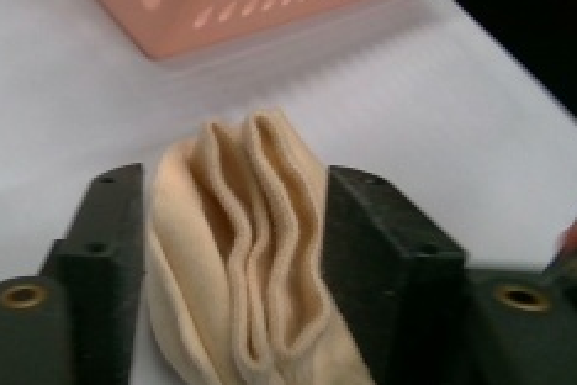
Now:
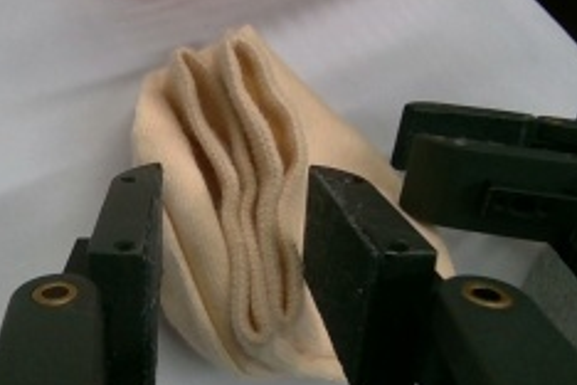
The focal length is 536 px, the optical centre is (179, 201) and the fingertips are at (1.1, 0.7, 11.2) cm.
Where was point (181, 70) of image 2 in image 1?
[208, 137]
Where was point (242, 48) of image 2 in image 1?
[263, 121]
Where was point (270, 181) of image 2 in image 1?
[287, 234]
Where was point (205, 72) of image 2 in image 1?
[230, 140]
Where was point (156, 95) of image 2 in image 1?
[181, 160]
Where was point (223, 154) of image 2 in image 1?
[239, 209]
